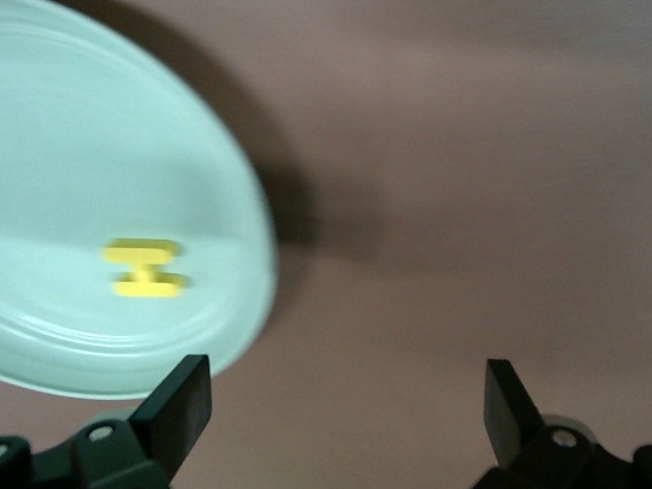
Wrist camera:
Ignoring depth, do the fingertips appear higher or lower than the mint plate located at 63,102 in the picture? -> In the picture, the fingertips appear lower than the mint plate located at 63,102.
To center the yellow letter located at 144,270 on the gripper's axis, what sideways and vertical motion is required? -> To line the gripper up with the yellow letter located at 144,270 in its own frame, it should move 9.9 centimetres left and 2.7 centimetres up.
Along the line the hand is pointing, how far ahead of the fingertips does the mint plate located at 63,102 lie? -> Close to 3.0 centimetres.
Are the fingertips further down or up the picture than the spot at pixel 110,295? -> In the picture, the fingertips appear further down.
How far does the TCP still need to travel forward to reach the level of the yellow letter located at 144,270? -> Estimated 5.5 centimetres.
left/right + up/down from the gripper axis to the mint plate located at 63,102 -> The alignment correction needed for the mint plate located at 63,102 in gripper coordinates is 11.6 centimetres left and 10.1 centimetres up.
